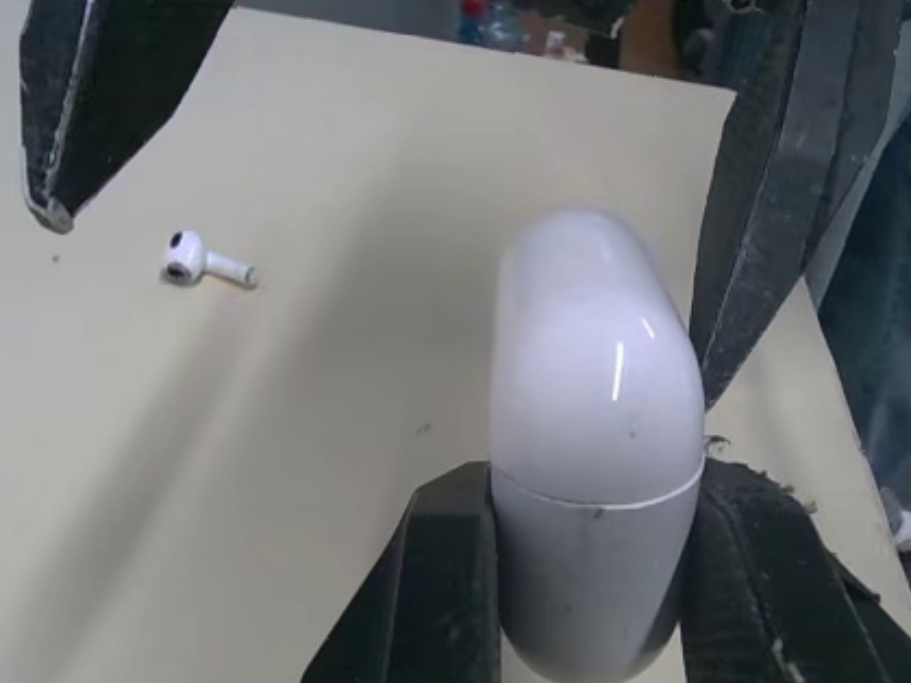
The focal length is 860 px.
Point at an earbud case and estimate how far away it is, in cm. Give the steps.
Location: (592, 383)
Edges: (490, 449), (703, 449)
Size in the image = 703 − 490 = 213 px
Physical size ≈ 2.0 cm
Depth = focal length × physical size / size in the image = 860 × 2.0 / 213 = 8.1 cm
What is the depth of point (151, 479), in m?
0.21
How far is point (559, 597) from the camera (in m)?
0.08
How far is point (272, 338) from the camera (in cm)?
26.7
